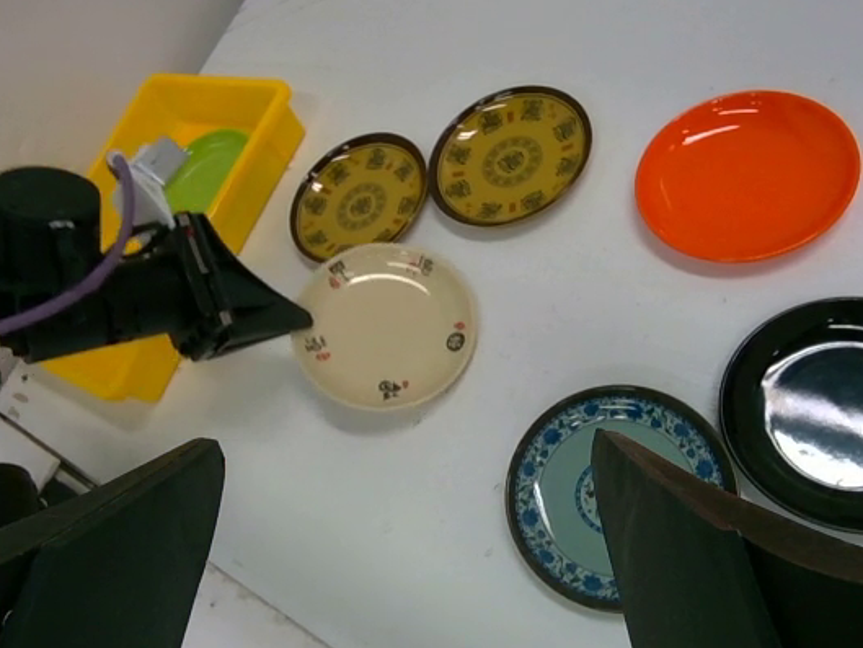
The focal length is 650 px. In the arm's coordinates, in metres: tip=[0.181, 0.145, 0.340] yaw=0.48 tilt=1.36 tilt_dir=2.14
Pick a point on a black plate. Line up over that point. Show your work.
Black plate: at (834, 410)
Going straight down, the gripper lands at: (621, 600)
Error right in the picture ≈ 0.147 m
Error up in the picture ≈ 0.104 m
Picture right, in the arm's axes = (cos(yaw), sin(yaw)) = (cos(0.48), sin(0.48)) = (0.887, 0.462)
Picture up, in the arm's axes = (-sin(yaw), cos(yaw)) = (-0.462, 0.887)
Move = error right · picture right + error up · picture up = 0.147 · (0.887, 0.462) + 0.104 · (-0.462, 0.887) = (0.082, 0.160) m
New position = tip + move = (0.181, 0.145) + (0.082, 0.160) = (0.263, 0.305) m
Distance to move = √(0.082² + 0.160²) = 0.180 m
Lined up already (within 0.02 m)? 0.180 ≥ 0.02, so no
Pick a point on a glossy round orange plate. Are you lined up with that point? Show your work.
Glossy round orange plate: at (746, 177)
Going straight down, the gripper lands at: (621, 600)
Error right in the picture ≈ 0.136 m
Error up in the picture ≈ 0.293 m
Picture right, in the arm's axes = (cos(yaw), sin(yaw)) = (cos(0.48), sin(0.48)) = (0.887, 0.462)
Picture up, in the arm's axes = (-sin(yaw), cos(yaw)) = (-0.462, 0.887)
Move = error right · picture right + error up · picture up = 0.136 · (0.887, 0.462) + 0.293 · (-0.462, 0.887) = (-0.015, 0.323) m
New position = tip + move = (0.181, 0.145) + (-0.015, 0.323) = (0.166, 0.468) m
Distance to move = √((-0.015)² + 0.323²) = 0.323 m
Lined up (within 0.02 m)? 0.323 ≥ 0.02, so no
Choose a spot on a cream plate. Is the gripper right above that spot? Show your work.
Cream plate: at (390, 340)
Going straight down, the gripper lands at: (621, 600)
Error right in the picture ≈ -0.161 m
Error up in the picture ≈ 0.218 m
Picture right, in the arm's axes = (cos(yaw), sin(yaw)) = (cos(0.48), sin(0.48)) = (0.887, 0.462)
Picture up, in the arm's axes = (-sin(yaw), cos(yaw)) = (-0.462, 0.887)
Move = error right · picture right + error up · picture up = -0.161 · (0.887, 0.462) + 0.218 · (-0.462, 0.887) = (-0.244, 0.119) m
New position = tip + move = (0.181, 0.145) + (-0.244, 0.119) = (-0.063, 0.264) m
Distance to move = √((-0.244)² + 0.119²) = 0.271 m
Lined up (within 0.02 m)? 0.271 ≥ 0.02, so no
